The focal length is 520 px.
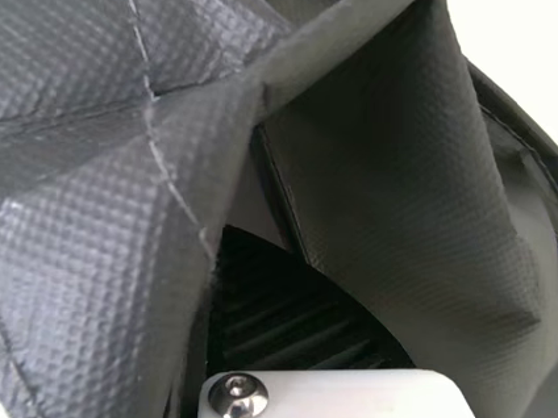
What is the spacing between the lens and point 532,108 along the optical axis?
0.42 metres

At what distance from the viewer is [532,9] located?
41.0 centimetres

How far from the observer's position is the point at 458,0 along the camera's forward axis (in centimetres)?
44.7

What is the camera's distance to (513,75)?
45.0 cm

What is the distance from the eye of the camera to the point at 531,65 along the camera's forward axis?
44.6 cm

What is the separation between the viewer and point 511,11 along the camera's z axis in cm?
42.4

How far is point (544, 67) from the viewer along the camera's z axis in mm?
439
